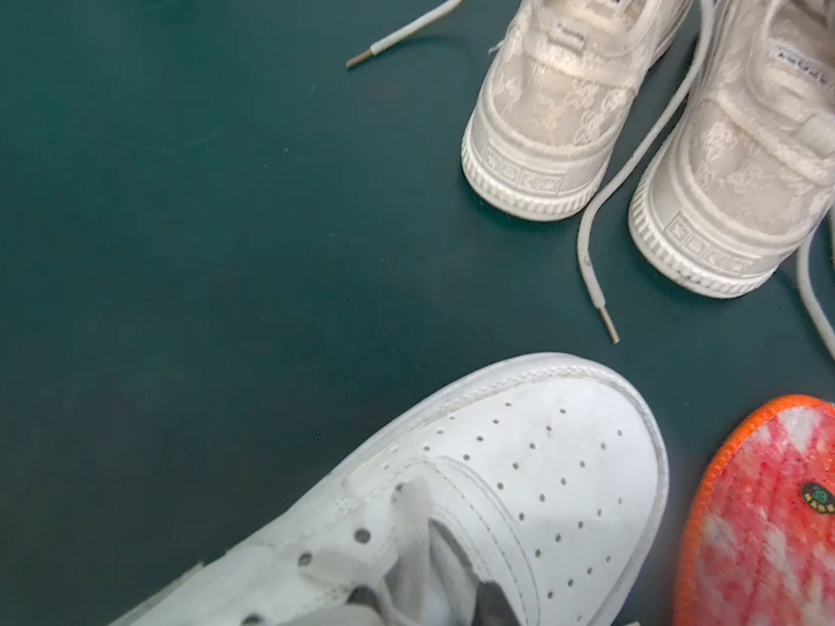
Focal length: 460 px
If a level laser beam moves downward across the image from its top, which of the white sneaker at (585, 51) or the shoe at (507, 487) does it cross first?
Answer: the white sneaker
If this image were spun half a turn, would the gripper appear right of the white sneaker?
Answer: yes
If the gripper moved sideways into the white sneaker, which side of the gripper, left or right, would lead into the contact, as the camera sees it?
Answer: right
Turn the image upside down: which of the shoe or the white sneaker would now appear higher?
Answer: the shoe
